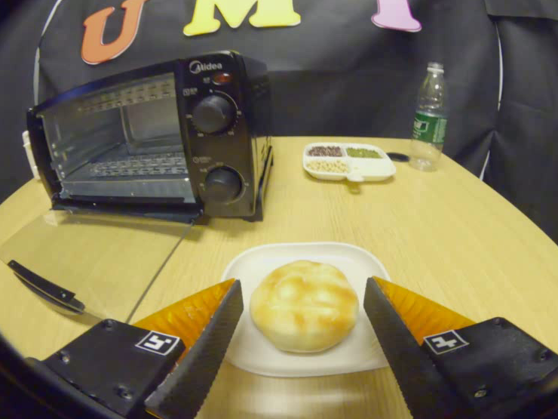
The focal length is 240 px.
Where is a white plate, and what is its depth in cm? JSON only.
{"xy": [368, 168], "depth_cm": 38.5}
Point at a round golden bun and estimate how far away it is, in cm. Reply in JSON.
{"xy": [304, 303], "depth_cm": 12.6}
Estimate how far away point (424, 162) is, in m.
0.41
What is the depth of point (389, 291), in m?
0.12
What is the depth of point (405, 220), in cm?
27.9
